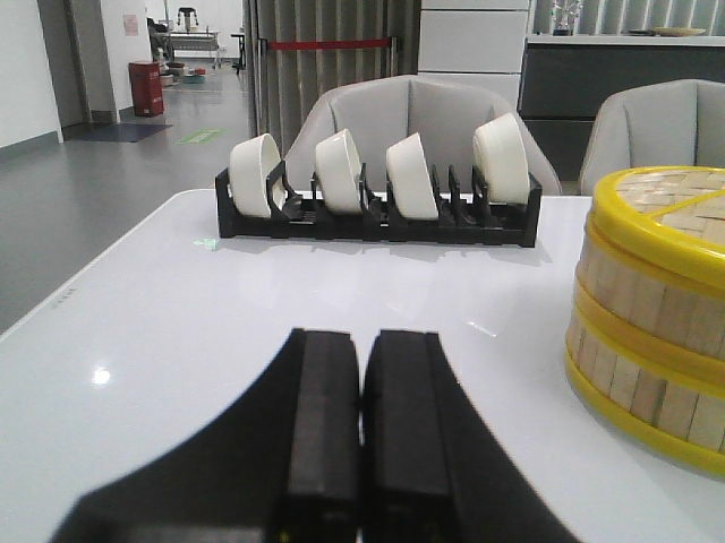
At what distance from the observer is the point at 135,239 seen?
0.703m

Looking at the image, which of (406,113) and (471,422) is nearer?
(471,422)

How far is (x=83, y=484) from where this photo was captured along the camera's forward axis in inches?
13.13

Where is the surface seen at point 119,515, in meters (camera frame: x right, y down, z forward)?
(-0.027, 0.029, 0.061)

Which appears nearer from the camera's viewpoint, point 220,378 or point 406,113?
point 220,378

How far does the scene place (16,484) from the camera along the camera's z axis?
1.092 feet

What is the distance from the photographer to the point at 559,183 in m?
0.918

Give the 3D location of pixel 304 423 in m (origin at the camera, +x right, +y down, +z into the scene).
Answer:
(-0.009, 0.027, 0.084)

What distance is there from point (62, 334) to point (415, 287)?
13.15 inches

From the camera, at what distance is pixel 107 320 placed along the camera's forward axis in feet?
1.691

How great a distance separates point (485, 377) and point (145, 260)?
41.1 centimetres

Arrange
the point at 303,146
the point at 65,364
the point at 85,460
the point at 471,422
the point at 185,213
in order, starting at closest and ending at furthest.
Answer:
the point at 471,422, the point at 85,460, the point at 65,364, the point at 185,213, the point at 303,146

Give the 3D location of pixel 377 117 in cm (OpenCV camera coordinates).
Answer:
(2.6, -23.7, 101.7)

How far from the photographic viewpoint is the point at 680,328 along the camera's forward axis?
337 mm

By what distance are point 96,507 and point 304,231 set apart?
64.4 cm

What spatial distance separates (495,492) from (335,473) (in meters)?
0.021

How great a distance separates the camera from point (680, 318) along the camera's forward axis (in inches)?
13.22

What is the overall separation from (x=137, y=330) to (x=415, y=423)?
46.6cm

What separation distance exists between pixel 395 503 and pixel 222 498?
0.87 inches

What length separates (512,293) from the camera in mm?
576

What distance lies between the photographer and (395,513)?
0.072m

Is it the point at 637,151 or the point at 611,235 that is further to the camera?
the point at 637,151

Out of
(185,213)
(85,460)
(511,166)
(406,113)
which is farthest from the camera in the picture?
(406,113)
